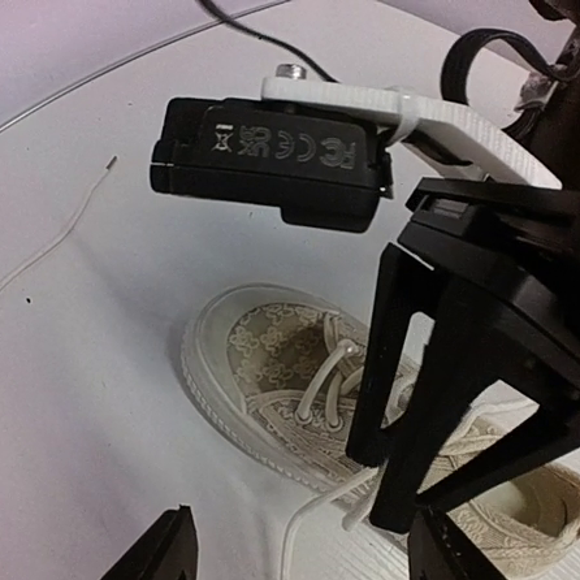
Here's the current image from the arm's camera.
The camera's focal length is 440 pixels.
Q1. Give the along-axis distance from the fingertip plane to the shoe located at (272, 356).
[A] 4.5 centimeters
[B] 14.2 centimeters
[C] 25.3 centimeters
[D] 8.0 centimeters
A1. [B]

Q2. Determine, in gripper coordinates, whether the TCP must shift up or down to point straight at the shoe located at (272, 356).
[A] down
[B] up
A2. [A]

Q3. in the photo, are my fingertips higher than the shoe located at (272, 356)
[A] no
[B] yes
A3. [A]

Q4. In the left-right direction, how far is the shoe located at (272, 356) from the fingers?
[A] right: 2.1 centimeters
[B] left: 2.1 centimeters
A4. [B]

